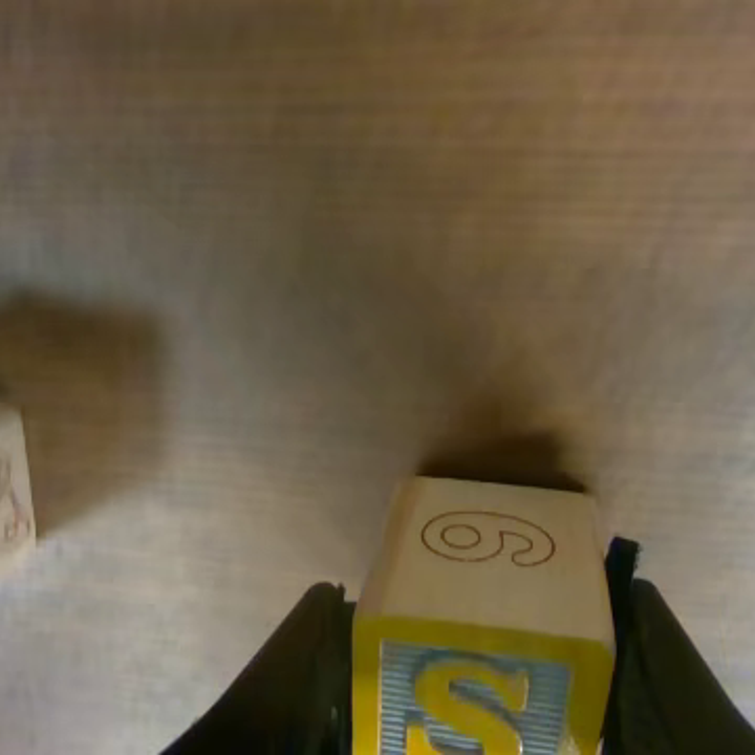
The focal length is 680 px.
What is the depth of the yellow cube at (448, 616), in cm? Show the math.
Actual size: about 2.9 cm
Edges: (355, 616), (609, 616)
Apparent size = 609 - 355 = 254 px
Distance from the camera = focal length * actual size / apparent size = 680 * 2.9 / 254 = 7.8 cm
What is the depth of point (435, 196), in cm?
9.3
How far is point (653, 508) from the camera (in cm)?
10.4
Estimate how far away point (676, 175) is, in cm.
8.7
